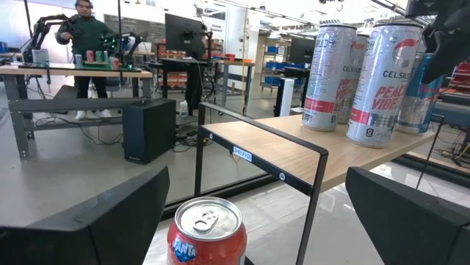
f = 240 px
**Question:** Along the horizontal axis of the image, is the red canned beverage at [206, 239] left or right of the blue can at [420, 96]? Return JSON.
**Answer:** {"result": "left"}

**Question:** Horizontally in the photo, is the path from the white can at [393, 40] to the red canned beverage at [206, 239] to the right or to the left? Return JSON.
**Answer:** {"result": "left"}

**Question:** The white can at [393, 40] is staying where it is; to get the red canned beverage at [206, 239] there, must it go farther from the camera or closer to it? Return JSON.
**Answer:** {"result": "farther"}

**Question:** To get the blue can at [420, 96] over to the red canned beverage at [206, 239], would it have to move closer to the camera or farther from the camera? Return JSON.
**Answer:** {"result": "closer"}

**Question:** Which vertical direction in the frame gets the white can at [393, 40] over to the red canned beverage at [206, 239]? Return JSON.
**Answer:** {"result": "down"}

